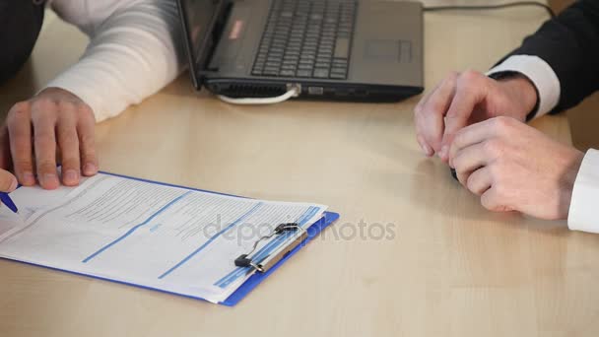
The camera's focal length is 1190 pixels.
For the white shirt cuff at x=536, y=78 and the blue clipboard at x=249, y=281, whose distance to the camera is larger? the white shirt cuff
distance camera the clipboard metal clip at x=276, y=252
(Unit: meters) ~1.103 m
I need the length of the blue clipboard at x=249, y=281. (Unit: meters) ~0.299 m
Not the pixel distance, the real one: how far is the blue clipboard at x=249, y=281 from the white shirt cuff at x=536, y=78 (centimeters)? ~45.5 cm
